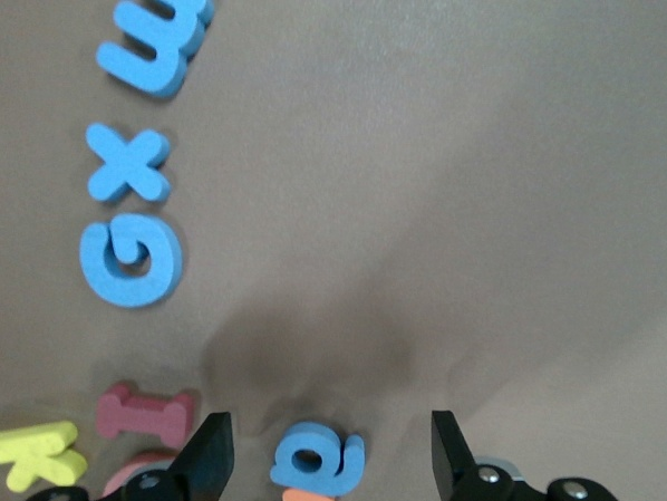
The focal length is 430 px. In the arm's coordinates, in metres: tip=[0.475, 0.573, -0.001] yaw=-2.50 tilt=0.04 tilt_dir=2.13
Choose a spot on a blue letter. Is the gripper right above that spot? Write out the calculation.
Blue letter: pixel (318, 460)
Where the gripper would land: (330, 426)
Offset right in the image ≈ -0.005 m
Offset up in the image ≈ -0.015 m
Image right, in the arm's axes = (cos(yaw), sin(yaw)) = (cos(-2.50), sin(-2.50)) = (-0.801, -0.598)
Image up, in the arm's axes = (-sin(yaw), cos(yaw)) = (0.598, -0.801)
Move = offset right · image right + offset up · image up = -0.005 · (-0.801, -0.598) + (-0.015) · (0.598, -0.801) = (-0.005, 0.015) m
New position = tip + move = (0.475, 0.573) + (-0.005, 0.015) = (0.470, 0.588) m
Distance to move = √((-0.005)² + 0.015²) = 0.016 m
Lined up (within 0.02 m)? 0.016 < 0.02, so yes
